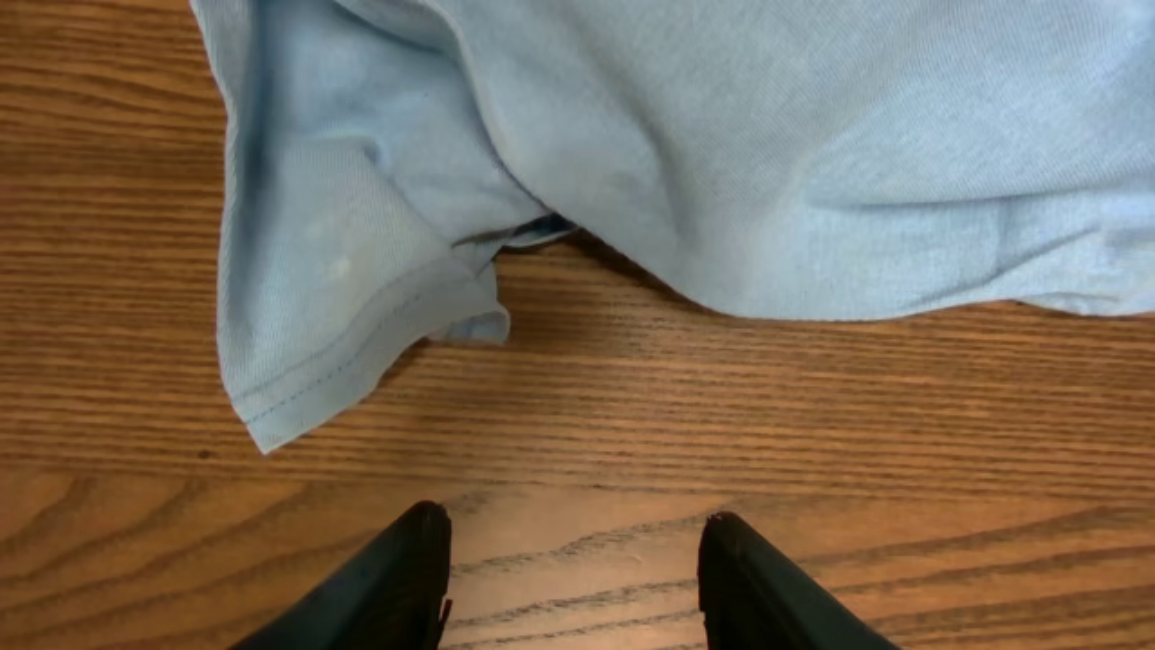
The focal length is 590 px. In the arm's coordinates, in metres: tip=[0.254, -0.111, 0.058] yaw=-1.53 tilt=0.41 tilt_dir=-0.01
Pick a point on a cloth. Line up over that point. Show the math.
Cloth: pixel (843, 159)
Where the gripper would land: (569, 436)
Gap right in the image ≈ 0.065 m
Gap up in the image ≈ 0.072 m
Image right, in the arm's axes = (cos(yaw), sin(yaw)) = (cos(-1.53), sin(-1.53)) = (0.041, -0.999)
Image up, in the arm's axes = (-sin(yaw), cos(yaw)) = (0.999, 0.041)
Move = gap right × image right + gap up × image up = 0.065 × (0.041, -0.999) + 0.072 × (0.999, 0.041) = (0.075, -0.062) m
Target = tip + move = (0.254, -0.111) + (0.075, -0.062) = (0.329, -0.173) m
Distance to move = √(0.075² + (-0.062)²) = 0.097 m
Lined up to begin with (within 0.02 m)? 0.097 ≥ 0.02, so no
